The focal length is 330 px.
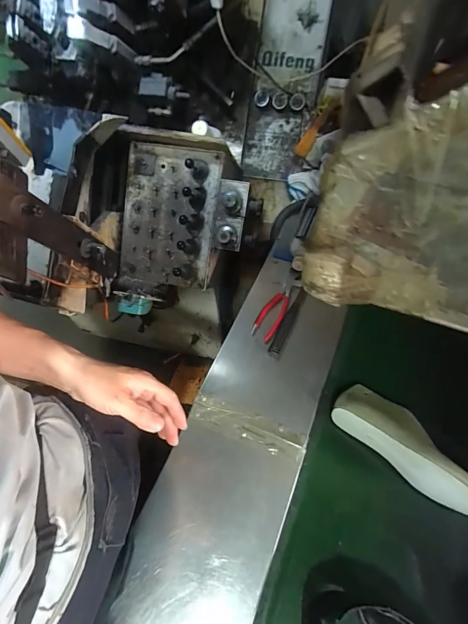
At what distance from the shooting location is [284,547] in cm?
54.6

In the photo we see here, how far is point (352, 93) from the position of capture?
0.19 metres

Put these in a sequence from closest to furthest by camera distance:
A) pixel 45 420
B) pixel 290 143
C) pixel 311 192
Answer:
pixel 45 420 → pixel 311 192 → pixel 290 143

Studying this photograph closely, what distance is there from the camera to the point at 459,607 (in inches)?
19.89

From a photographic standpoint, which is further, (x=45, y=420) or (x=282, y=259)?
(x=282, y=259)

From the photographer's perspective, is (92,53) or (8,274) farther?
(92,53)

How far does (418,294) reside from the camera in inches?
11.32

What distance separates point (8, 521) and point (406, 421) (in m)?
0.59

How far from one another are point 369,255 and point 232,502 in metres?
0.47

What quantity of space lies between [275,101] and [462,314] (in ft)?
2.95

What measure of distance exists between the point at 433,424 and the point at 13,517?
2.823 feet

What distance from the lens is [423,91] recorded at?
0.17m

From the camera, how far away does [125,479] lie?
0.48 metres

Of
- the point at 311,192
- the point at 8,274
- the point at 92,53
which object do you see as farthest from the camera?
the point at 311,192

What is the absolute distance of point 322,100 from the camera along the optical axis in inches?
45.74

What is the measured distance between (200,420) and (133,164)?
0.65 meters

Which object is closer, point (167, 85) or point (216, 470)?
point (216, 470)

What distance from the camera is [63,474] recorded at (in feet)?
1.10

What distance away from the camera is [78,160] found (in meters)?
0.71

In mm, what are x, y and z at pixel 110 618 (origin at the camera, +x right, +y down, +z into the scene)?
(-178, 442, 478)

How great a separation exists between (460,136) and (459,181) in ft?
0.08

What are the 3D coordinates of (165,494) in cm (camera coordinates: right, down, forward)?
(-11.7, 31.4, 56.8)

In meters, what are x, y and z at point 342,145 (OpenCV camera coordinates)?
(0.069, -0.105, 0.209)
